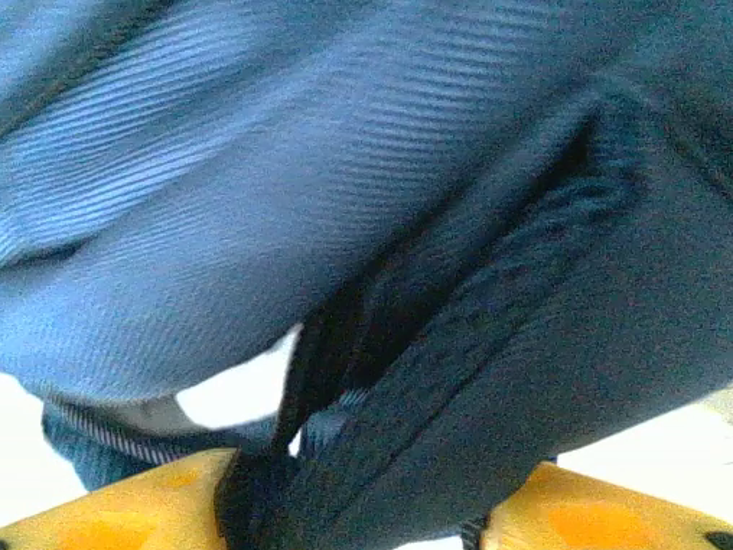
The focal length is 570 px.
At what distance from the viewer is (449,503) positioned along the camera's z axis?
70 millimetres

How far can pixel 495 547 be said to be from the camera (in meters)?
0.073

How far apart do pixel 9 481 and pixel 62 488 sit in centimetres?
4.6

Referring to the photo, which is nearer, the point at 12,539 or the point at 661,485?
the point at 12,539

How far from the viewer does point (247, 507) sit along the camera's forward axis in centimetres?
8.2

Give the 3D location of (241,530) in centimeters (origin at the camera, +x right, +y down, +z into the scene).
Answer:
(-1.8, 3.6, 7.9)

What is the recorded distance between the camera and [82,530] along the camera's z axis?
0.067 m

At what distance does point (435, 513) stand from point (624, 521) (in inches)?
0.91

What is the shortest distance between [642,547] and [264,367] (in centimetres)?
11.6

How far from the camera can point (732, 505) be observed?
107 mm

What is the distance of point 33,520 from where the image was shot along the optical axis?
0.220 feet

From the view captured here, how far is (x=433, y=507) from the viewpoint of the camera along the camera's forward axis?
0.070m

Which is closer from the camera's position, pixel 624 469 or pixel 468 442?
pixel 468 442

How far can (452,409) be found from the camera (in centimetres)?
6.7

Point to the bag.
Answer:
(240, 130)

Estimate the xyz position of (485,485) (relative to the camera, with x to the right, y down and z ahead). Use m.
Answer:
(0.015, 0.026, 0.070)

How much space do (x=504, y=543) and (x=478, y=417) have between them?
0.017 meters

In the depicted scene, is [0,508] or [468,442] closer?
[468,442]
